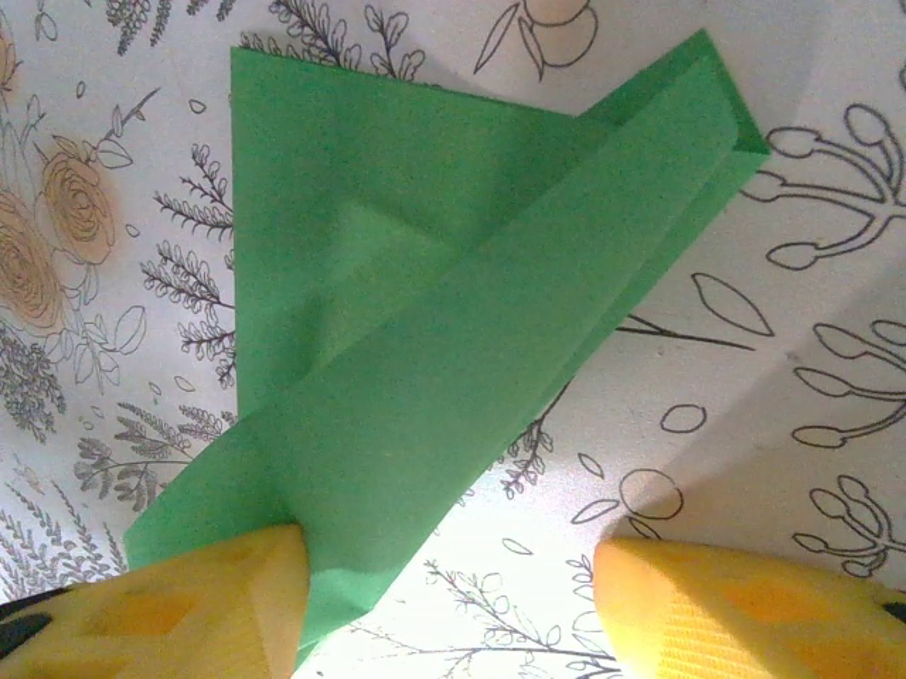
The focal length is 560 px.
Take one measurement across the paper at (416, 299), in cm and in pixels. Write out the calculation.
Real span: about 7.2 cm
Endpoints: (232, 137), (543, 410)
Apparent span = sqrt((543 - 232)^2 + (410 - 137)^2) = 414 px
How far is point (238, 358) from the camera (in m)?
0.117
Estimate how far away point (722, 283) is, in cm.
6.8
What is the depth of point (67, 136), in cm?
12.3
